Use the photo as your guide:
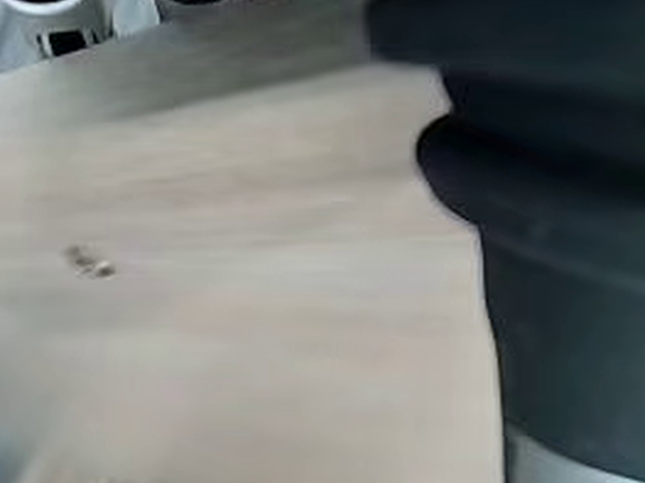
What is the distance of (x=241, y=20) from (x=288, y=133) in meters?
0.02

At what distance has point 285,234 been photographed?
133mm

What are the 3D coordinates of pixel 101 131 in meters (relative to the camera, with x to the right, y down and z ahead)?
(-0.034, -0.017, 0.121)

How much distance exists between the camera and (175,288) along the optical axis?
175mm

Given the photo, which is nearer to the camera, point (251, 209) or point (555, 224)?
point (555, 224)

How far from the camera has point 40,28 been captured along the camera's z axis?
5.48 inches

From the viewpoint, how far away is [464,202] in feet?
0.23

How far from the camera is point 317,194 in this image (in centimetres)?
11.8

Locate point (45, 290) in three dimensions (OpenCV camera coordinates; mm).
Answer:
(-76, 13, 207)

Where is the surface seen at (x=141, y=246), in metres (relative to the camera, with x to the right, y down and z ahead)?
(-0.038, 0.001, 0.159)

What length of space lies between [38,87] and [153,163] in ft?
0.11

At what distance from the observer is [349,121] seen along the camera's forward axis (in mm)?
101

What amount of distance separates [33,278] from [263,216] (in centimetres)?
9.9

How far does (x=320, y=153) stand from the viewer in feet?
0.36

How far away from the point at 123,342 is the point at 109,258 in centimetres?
5.7

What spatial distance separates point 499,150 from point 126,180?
3.29 inches

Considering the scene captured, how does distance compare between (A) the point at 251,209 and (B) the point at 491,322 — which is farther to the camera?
(A) the point at 251,209

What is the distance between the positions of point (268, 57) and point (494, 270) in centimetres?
4.8

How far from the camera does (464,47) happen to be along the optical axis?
61 mm

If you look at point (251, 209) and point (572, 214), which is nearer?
point (572, 214)

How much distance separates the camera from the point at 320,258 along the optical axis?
0.14 meters
